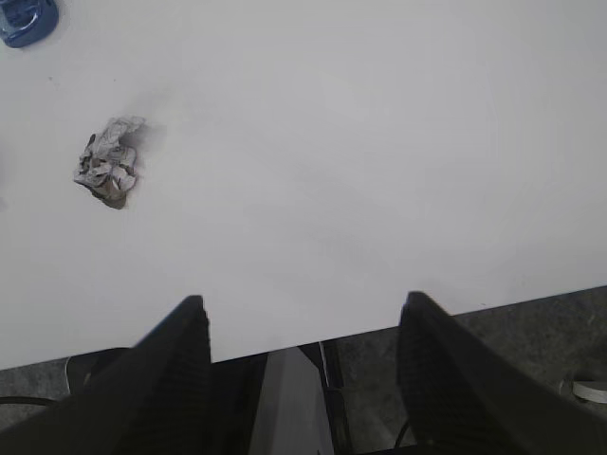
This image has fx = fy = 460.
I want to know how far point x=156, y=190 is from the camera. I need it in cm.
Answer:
32.5
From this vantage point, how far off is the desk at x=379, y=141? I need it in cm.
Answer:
31.7
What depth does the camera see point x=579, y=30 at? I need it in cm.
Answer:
30.9
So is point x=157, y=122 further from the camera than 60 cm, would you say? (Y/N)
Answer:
N.
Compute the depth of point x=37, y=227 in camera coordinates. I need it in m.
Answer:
0.330
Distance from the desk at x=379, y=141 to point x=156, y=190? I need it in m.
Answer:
0.158
